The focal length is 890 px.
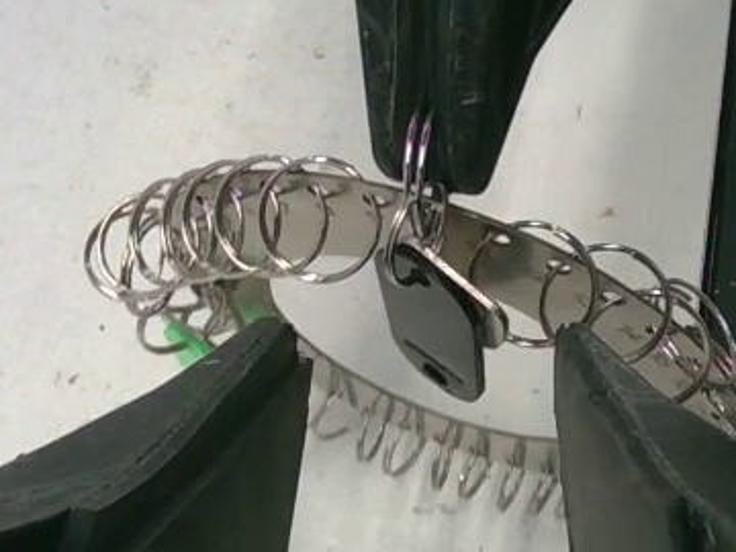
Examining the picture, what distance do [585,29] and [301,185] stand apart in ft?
0.86

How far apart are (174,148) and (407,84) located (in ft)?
0.88

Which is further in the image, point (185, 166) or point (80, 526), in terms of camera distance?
point (185, 166)

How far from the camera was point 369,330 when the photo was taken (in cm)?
33.2

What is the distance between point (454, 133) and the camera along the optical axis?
0.14m

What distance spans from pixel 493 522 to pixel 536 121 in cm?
16.3

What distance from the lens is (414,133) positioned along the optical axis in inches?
5.46

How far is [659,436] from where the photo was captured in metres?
0.09

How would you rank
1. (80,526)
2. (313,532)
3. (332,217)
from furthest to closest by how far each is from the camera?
(313,532), (332,217), (80,526)

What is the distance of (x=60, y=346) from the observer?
1.158ft

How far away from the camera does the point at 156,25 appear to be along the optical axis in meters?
0.42

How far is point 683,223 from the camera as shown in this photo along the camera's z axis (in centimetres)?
32.7

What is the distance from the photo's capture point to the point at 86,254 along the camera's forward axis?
367 mm

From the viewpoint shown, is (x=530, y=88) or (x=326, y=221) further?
(x=530, y=88)

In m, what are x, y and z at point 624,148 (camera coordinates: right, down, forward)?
(0.104, -0.052, 0.347)

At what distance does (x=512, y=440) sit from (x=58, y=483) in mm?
238

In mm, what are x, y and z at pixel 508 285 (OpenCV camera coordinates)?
(24, 1, 149)

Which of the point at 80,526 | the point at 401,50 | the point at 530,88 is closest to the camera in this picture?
the point at 80,526

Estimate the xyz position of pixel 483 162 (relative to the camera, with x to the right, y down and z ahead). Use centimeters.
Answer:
(1.8, -1.8, 13.8)

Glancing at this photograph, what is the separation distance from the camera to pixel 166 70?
0.41 meters

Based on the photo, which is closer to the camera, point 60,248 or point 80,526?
point 80,526

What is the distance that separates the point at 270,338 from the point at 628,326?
63mm

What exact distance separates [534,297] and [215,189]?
0.207 feet
